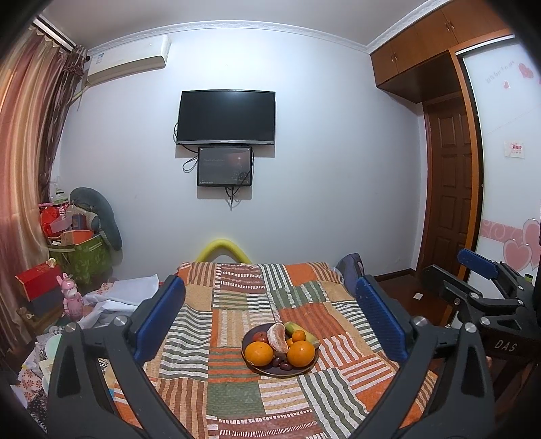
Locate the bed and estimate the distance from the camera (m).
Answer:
[236, 395], 0.301 m

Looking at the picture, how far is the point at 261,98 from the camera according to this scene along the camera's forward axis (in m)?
1.39

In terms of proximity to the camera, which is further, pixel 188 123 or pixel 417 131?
pixel 417 131

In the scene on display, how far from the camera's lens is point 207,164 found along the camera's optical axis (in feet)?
4.56

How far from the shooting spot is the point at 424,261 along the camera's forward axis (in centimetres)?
184.5

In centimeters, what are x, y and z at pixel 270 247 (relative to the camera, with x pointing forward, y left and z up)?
(165.9, 1.0, -23.3)

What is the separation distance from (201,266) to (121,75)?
6.072 ft

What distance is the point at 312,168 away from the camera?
1617 millimetres

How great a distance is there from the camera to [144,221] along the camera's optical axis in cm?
143.1

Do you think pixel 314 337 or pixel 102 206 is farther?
pixel 102 206

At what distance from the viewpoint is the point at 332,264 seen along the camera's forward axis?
1.80 metres

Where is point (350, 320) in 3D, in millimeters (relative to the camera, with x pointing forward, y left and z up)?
(563, -247, -325)

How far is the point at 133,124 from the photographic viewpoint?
1288 mm

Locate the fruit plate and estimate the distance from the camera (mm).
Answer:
(270,371), 371 mm

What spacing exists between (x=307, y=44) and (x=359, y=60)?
575 millimetres

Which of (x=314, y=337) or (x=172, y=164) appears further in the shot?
(x=172, y=164)

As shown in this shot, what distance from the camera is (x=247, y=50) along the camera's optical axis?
53.31 inches

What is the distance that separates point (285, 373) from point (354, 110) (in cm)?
195.6

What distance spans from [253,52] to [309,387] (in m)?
2.08
